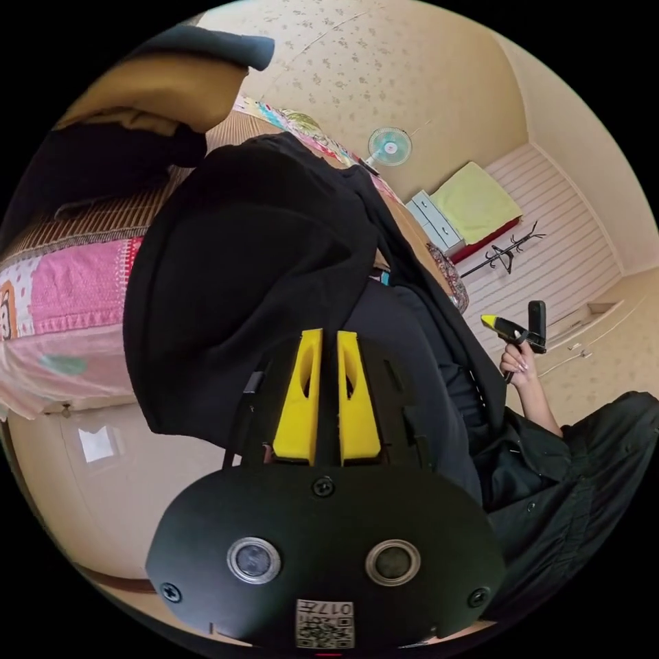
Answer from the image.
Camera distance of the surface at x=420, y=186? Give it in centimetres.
186.3
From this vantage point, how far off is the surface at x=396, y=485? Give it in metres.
0.045
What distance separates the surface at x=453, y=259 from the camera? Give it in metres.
2.138
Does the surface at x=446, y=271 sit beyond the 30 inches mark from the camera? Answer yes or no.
yes
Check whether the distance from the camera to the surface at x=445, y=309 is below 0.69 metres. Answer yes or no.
yes
